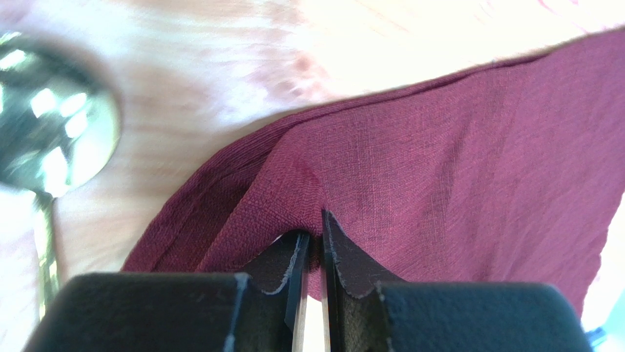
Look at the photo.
- In which lateral direction, left or right, does the spoon at (59, 113) sit relative to the gripper?
= left
- What is the depth value of the spoon at (59, 113)? Report lengths in cm. Just the number.
= 9.7
- How much more must the gripper move forward for its fingers to be level with the cloth at (461, 166)? Report lengths in cm. Just the number.
= 5.3
- What's the left-right separation from the fingertips to the cloth at (461, 166)? Report lengths in cm. Just the number. Positive means right.
= +9.1
